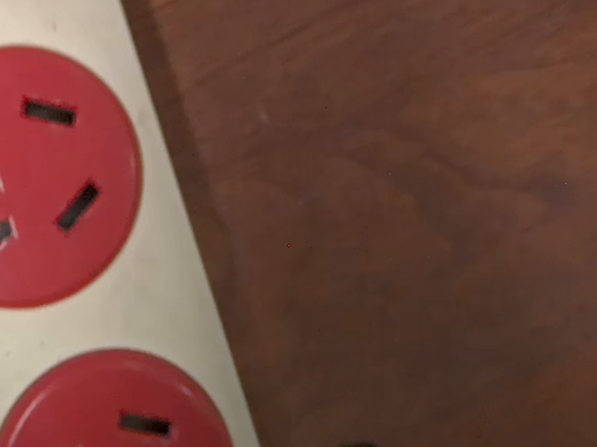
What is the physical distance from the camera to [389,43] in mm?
131

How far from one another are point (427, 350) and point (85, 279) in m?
0.077

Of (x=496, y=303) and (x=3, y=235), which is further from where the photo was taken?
(x=496, y=303)

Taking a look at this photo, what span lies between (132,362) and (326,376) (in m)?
0.047

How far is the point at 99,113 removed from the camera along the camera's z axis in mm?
87

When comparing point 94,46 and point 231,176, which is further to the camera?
point 231,176

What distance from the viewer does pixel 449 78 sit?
137 mm

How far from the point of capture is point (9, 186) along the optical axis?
80 mm

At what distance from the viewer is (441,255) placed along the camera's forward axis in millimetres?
138

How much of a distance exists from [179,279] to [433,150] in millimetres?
65

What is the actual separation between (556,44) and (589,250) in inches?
1.65

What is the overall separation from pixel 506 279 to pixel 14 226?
0.105m

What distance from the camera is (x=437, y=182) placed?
5.39 inches

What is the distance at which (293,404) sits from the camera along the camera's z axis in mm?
124

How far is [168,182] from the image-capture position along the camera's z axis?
0.095 m

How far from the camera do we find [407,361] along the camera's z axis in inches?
5.31

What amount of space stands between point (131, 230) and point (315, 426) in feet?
0.192

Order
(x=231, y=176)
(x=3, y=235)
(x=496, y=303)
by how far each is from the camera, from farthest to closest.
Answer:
1. (x=496, y=303)
2. (x=231, y=176)
3. (x=3, y=235)

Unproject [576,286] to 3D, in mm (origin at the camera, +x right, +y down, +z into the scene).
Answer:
(54, 11, 151)

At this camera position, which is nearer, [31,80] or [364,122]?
[31,80]

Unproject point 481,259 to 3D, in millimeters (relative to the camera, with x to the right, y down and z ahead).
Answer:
(34, 6, 142)

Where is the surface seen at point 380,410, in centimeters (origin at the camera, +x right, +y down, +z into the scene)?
(1.4, 3.5, 13.3)

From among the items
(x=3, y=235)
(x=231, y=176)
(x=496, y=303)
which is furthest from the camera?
(x=496, y=303)
